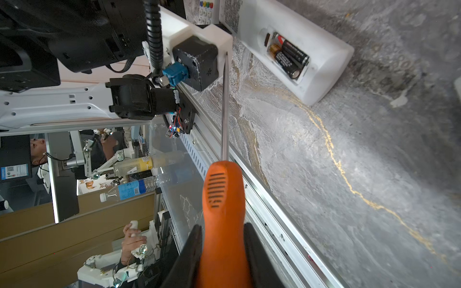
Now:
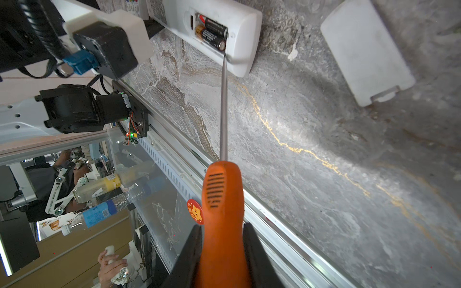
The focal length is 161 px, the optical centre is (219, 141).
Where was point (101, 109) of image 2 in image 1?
[154, 101]
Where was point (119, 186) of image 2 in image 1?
[150, 168]
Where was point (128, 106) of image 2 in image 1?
[177, 101]
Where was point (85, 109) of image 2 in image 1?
[142, 99]
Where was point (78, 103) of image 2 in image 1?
[138, 94]
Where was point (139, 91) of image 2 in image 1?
[190, 90]
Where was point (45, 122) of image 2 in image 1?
[109, 106]
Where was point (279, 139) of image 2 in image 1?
[352, 186]
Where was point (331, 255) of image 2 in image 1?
out of view
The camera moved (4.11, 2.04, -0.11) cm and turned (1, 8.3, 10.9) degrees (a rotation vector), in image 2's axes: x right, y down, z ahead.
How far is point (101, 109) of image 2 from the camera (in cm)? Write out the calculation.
Same point in image 1: (154, 101)
Lens distortion: small
With the camera's turn undone = (154, 101) rotated by (-1, -8.3, -10.9) degrees = (119, 117)
Disparity in x = 119 - 101 = 18 px
Pixels from centre = 119 - 219 = -100 px
Depth = (focal length * move right - pixels from centre * move ahead) / disparity = (161 * 4.11 - (-100) * (-0.11)) / 18 = (661.71 - 11) / 18 = 650.71 / 18 = 36.2 cm
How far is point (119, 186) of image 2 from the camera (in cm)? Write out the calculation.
Same point in image 1: (150, 168)
Lens distortion: small
With the camera's turn undone = (150, 168) rotated by (-1, -8.3, -10.9) degrees = (128, 189)
Disparity in x = 128 - 119 = 9 px, too small to triangulate
Depth by eye ~ 75.8 cm
